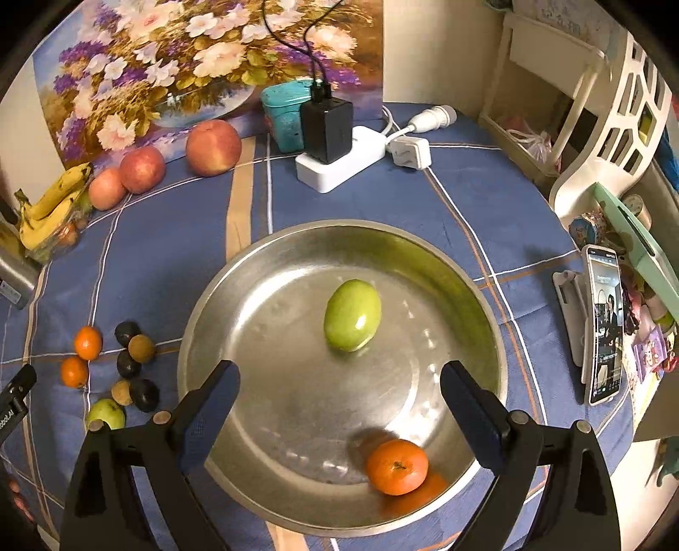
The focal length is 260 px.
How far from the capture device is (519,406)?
166 millimetres

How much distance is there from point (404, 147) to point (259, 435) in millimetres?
323

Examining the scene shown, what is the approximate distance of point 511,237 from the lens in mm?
247

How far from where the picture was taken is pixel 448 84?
363 mm

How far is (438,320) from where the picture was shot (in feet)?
0.656

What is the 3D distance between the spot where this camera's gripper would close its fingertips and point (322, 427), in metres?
0.074

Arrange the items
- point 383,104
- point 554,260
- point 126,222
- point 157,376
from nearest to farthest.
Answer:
point 157,376 → point 554,260 → point 126,222 → point 383,104

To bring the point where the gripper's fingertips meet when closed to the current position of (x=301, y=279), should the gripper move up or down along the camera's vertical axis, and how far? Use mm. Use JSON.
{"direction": "up", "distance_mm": 46}

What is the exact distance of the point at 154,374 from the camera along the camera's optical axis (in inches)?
7.09

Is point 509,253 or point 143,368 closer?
point 143,368

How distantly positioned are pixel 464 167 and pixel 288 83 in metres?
0.267

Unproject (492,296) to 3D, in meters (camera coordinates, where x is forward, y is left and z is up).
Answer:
(0.213, -0.144, -0.005)

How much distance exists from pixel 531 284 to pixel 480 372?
0.131 metres

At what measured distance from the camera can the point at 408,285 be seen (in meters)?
0.213

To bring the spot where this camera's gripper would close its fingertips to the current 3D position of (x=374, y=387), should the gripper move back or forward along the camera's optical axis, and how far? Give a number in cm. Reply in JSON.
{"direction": "forward", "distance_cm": 5.4}

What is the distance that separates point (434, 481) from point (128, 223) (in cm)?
43.5

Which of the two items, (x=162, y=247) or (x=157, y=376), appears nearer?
(x=157, y=376)

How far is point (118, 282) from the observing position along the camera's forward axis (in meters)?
0.222

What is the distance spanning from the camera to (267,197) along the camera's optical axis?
0.868 feet

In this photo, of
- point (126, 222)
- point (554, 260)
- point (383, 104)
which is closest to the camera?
point (554, 260)

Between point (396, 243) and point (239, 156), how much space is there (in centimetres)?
24.2

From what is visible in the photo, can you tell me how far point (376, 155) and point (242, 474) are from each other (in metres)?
0.352

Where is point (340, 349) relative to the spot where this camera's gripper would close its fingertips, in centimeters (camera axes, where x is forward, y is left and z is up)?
(4.7, 0.0, -0.4)

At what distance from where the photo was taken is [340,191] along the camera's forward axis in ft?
0.899

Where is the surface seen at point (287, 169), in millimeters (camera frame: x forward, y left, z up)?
(292, 63, 151)

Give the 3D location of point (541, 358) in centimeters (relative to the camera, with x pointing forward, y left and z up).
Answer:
(18.4, -19.1, -6.3)

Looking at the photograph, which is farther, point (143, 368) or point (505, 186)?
point (505, 186)
